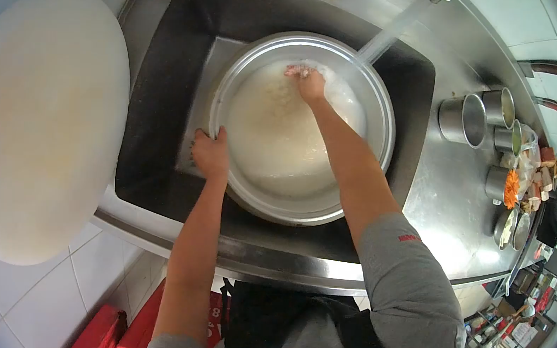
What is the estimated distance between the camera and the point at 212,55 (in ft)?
2.086

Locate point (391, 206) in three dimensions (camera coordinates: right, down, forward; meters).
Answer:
(0.158, 0.046, 0.273)

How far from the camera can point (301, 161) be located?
591 mm

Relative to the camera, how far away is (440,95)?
377 mm

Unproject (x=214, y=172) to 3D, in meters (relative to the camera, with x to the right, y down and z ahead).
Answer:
(-0.122, -0.002, 0.404)

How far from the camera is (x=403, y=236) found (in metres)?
0.212

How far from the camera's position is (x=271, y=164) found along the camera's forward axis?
0.577 metres

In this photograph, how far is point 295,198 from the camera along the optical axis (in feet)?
2.003

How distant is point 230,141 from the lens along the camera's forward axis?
54.7 centimetres

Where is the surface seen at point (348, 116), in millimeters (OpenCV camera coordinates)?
(195, -161, 571)

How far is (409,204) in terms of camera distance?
1.373 ft

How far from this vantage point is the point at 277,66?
1.702 ft
